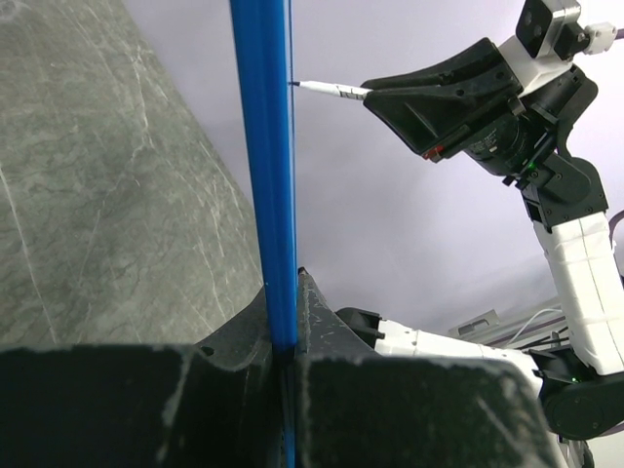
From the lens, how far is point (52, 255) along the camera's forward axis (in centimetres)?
31.6

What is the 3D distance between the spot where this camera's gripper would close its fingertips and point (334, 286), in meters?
0.67

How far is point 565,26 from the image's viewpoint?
293 mm

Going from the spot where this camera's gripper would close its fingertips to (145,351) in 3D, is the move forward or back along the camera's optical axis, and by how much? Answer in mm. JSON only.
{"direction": "back", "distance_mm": 114}

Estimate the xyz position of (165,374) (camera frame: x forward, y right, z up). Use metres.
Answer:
(0.033, -0.013, -0.012)

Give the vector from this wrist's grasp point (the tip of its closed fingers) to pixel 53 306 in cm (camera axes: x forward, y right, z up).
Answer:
(14.8, -19.7, -3.7)

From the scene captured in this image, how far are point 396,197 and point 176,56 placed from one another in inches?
18.84

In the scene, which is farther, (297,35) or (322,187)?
(322,187)

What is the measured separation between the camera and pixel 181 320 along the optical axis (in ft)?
1.37

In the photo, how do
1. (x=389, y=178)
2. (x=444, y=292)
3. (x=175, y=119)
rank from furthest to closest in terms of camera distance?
(x=444, y=292) → (x=389, y=178) → (x=175, y=119)

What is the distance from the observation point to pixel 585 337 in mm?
417

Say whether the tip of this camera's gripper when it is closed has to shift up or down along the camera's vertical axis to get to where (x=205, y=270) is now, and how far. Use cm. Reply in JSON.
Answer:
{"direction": "down", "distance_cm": 2.7}

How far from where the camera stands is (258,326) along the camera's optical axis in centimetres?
9.2

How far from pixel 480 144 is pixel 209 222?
1.234 ft

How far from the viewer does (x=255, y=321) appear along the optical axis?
95 millimetres

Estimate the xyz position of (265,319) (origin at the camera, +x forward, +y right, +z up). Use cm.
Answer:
(9.6, -1.1, -2.1)

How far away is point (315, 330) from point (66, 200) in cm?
35.6

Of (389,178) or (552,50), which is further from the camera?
(389,178)

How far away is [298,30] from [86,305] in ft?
1.82

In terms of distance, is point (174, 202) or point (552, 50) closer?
point (552, 50)

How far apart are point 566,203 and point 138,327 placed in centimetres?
44.8

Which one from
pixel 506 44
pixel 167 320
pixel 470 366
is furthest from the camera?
pixel 167 320

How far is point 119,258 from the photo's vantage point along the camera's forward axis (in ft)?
1.24

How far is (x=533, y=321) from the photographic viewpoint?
0.74 m

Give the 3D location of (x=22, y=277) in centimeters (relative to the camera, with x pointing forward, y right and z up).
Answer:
(28.7, -21.9, -3.1)

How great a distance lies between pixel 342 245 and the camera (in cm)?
77.1

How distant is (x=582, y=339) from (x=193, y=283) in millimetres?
452
